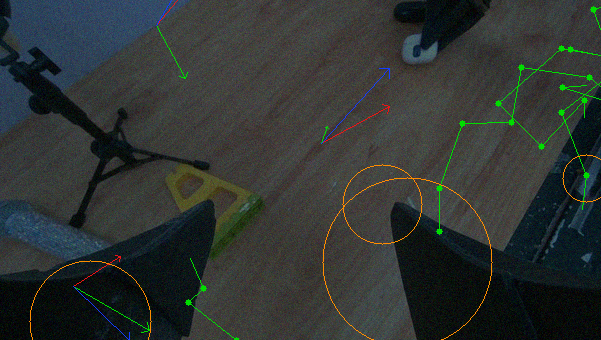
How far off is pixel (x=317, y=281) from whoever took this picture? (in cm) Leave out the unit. 36.3
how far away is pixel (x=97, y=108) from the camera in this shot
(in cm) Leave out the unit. 51.7
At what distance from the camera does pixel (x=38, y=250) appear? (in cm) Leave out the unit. 40.9
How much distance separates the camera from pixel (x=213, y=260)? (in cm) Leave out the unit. 38.4
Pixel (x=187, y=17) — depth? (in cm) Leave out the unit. 60.7
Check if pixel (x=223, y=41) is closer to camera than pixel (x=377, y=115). No.
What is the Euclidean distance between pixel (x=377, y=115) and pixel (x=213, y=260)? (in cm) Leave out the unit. 30.9
